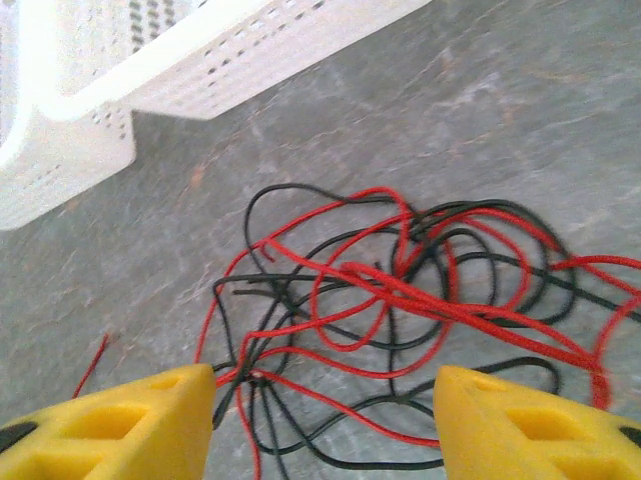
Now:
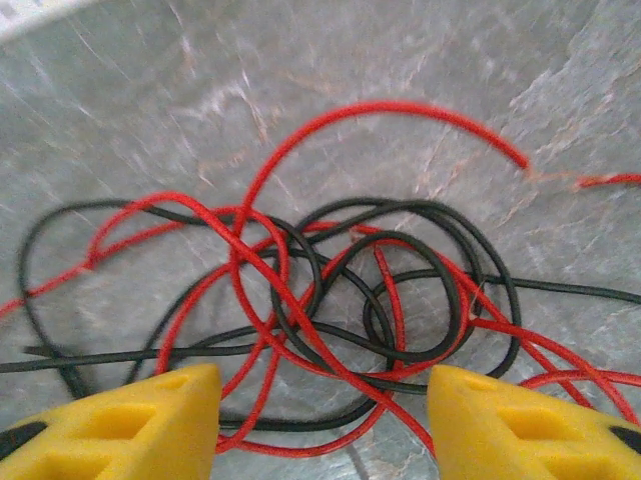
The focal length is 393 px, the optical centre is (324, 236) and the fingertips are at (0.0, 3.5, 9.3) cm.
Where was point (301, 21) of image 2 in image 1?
[548, 26]
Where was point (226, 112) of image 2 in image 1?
[476, 103]
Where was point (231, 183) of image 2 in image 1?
[478, 156]
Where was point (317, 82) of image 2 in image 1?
[560, 74]
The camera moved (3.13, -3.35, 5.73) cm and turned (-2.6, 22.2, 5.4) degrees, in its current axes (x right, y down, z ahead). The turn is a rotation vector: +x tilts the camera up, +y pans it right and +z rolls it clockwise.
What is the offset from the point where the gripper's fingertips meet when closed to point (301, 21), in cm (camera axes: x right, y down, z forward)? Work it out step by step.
Match in image 1: (548, 26)
Lens distortion: small
Corrected for the turn = (548, 26) rotated by (2.6, -22.2, -5.4) degrees = (360, 17)
Shift in x = 360 - 301 = 59 px
Pixels from centre = 360 - 324 = 36 px
Depth = (focal length × move right - pixels from centre × move ahead) / shift = (393 × 3.13 - 36 × 5.73) / 59 = (1230.09 - 206.28) / 59 = 1023.81 / 59 = 17.4 cm
Right of the camera = (x - centre x) × depth / focal length = (301 - 324) × 17.4 / 393 = -1.0 cm
Down from the camera = (y - centre y) × depth / focal length = (21 - 236) × 17.4 / 393 = -9.5 cm
Offset = (right, down, depth) - fingertips = (-1.0, -9.5, 17.4) - (0.0, 3.5, 9.3) = (-1.0, -13.0, 8.1) cm
Between the fingers? no
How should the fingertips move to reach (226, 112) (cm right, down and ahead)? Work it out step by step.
Match in image 1: (476, 103)
Lens distortion: small
Corrected for the turn = (476, 103) rotated by (2.6, -22.2, -5.4) degrees = (305, 86)
Shift in x = 305 - 226 = 79 px
Pixels from centre = 305 - 324 = -19 px
Depth = (focal length × move right - pixels from centre × move ahead) / shift = (393 × 3.13 - (-19) × 5.73) / 79 = (1230.09 - (-108.87)) / 79 = 1338.96 / 79 = 16.9 cm
Right of the camera = (x - centre x) × depth / focal length = (226 - 324) × 16.9 / 393 = -4.2 cm
Down from the camera = (y - centre y) × depth / focal length = (112 - 236) × 16.9 / 393 = -5.3 cm
Offset = (right, down, depth) - fingertips = (-4.2, -5.3, 16.9) - (0.0, 3.5, 9.3) = (-4.2, -8.8, 7.6) cm
Between the fingers? no
